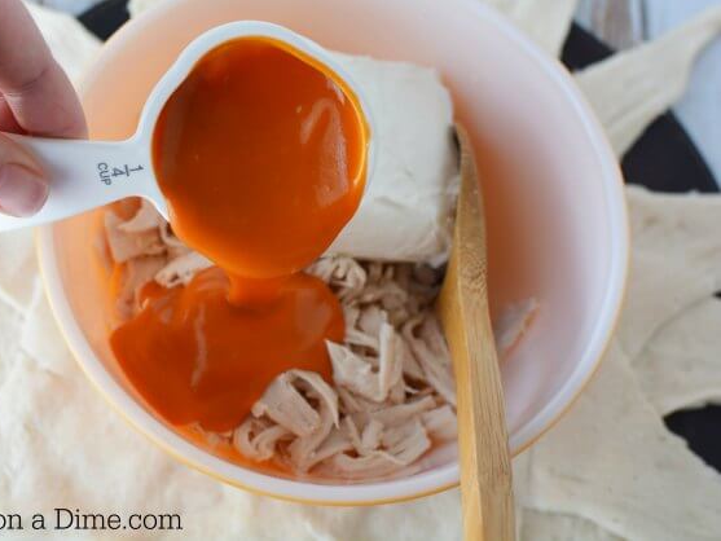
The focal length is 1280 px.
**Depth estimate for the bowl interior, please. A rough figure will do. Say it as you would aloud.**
Four hundred fifty-four millimetres

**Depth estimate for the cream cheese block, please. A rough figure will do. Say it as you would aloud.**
Four hundred thirty-five millimetres

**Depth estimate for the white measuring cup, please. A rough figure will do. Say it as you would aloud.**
Three hundred fifty-four millimetres

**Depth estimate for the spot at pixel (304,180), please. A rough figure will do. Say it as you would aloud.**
Three hundred sixty-six millimetres

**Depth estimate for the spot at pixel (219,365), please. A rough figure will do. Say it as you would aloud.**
Four hundred thirteen millimetres

